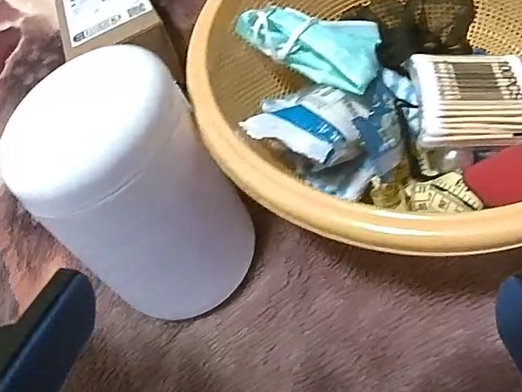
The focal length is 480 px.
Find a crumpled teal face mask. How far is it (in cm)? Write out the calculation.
Location: (318, 47)
Endpoints: (239, 38), (380, 61)
Span in the image = sqrt((380 - 239)**2 + (61 - 38)**2) = 143 px
Real span ~ 8.8 cm
Depth = focal length * real span / span in the image = 480 * 8.8 / 143 = 29.5 cm
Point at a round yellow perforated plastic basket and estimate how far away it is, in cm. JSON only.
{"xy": [433, 70], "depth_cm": 27.5}
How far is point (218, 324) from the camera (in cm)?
27.8
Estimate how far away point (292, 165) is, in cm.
27.4
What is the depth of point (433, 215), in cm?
17.5
